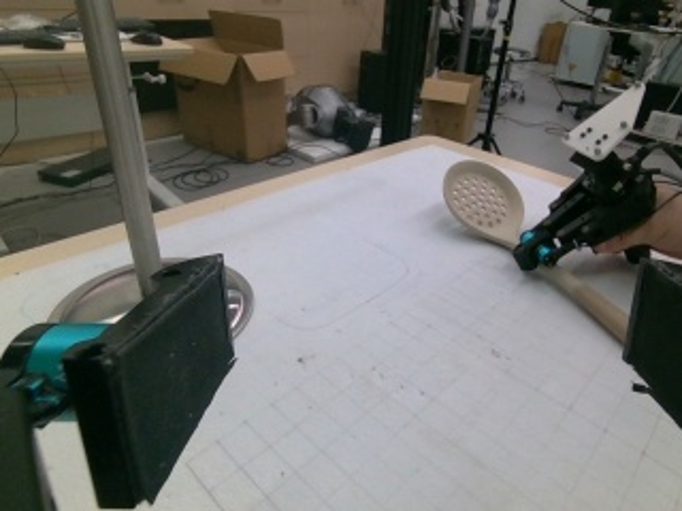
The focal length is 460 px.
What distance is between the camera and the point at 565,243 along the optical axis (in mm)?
411

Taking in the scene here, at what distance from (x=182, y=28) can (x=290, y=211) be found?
7.971 ft

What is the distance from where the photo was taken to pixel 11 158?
2248 mm

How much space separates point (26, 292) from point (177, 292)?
397 millimetres

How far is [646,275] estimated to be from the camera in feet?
0.278

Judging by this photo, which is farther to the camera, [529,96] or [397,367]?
[529,96]

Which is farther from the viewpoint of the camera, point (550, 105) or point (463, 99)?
point (550, 105)

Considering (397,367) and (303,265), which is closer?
(397,367)

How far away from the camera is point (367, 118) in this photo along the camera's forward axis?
8.488ft

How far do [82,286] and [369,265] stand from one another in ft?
0.808

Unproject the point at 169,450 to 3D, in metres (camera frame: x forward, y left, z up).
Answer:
(0.071, 0.025, -0.029)

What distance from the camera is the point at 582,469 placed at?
26.2cm

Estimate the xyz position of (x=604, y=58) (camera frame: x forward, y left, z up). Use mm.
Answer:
(3385, -2034, 1527)

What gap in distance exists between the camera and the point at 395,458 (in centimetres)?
26.9

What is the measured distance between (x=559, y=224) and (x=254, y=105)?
2114 millimetres

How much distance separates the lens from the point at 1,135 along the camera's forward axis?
1.725m

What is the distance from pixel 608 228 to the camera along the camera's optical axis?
39.5 centimetres
